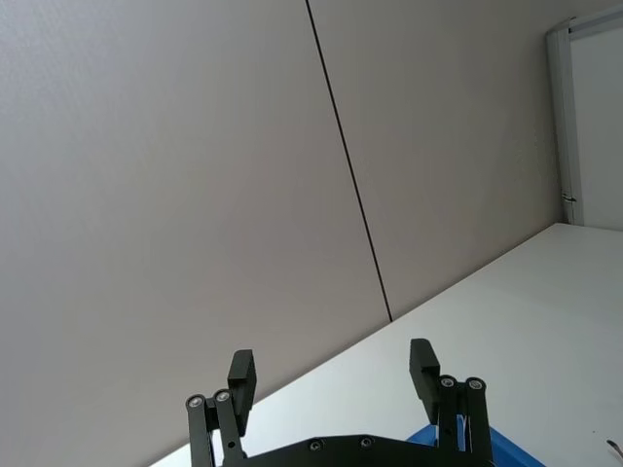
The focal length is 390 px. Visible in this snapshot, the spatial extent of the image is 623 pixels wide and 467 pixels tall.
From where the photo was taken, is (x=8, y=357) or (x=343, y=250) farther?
(x=343, y=250)

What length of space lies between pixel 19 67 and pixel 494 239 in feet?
2.32

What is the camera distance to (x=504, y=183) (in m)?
0.67

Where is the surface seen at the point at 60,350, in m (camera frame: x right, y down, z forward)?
(-0.271, 0.132, 0.408)

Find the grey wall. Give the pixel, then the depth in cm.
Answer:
(196, 195), 45.1 cm

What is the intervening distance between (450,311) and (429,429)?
11.69 inches

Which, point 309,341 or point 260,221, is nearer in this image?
point 260,221

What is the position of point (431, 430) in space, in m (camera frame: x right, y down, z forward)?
(0.098, 0.167, 0.314)

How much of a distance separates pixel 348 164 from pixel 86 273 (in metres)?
0.35

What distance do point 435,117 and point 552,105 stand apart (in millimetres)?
268

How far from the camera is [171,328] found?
1.509 ft

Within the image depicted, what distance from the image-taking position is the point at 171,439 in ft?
1.56

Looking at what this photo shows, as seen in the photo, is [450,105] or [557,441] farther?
[450,105]

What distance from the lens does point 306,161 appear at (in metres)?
0.51

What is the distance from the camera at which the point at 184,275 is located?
45.8 cm

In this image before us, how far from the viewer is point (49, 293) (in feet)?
1.30

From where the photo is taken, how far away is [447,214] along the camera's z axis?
2.060ft

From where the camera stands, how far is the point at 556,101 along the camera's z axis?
669mm
